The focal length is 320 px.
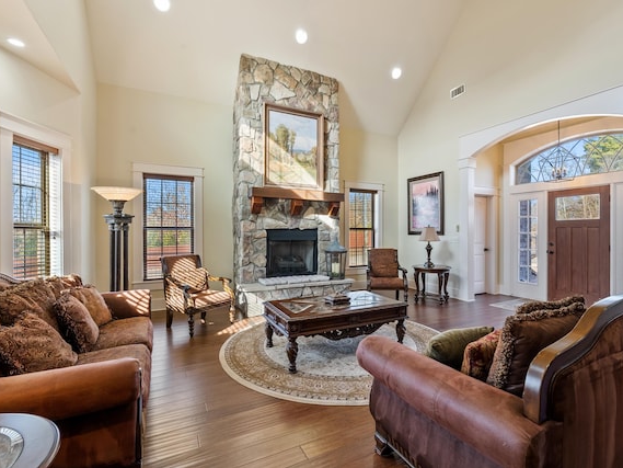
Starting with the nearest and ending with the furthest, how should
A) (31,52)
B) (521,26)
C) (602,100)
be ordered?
1. (31,52)
2. (602,100)
3. (521,26)

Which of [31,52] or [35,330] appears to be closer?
[35,330]

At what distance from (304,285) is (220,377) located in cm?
240

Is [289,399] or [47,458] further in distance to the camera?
[289,399]

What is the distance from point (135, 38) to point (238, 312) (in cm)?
409

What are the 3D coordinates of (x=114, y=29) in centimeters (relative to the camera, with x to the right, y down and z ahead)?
(-258, -269, 435)

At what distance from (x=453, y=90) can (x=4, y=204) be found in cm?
633

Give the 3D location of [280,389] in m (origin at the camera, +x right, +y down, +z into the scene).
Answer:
(-0.24, 1.24, 2.56)

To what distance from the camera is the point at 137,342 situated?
2452mm

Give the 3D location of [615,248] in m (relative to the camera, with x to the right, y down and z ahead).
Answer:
(4.51, 0.21, 4.50)

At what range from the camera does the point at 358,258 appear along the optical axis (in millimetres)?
6717

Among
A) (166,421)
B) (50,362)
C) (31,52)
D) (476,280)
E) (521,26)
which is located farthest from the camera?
(476,280)

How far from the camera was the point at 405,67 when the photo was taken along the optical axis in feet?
19.0

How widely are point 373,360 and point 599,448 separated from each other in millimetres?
939

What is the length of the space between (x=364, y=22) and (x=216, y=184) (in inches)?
139

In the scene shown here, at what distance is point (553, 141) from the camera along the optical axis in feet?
17.3

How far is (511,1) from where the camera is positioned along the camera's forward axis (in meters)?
4.56

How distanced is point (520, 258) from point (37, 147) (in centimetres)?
729

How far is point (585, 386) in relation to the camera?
1.07 m

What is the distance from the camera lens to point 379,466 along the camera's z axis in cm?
172

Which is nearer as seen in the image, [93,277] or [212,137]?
[93,277]

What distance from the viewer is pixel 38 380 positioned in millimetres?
1450

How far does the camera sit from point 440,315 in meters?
4.64
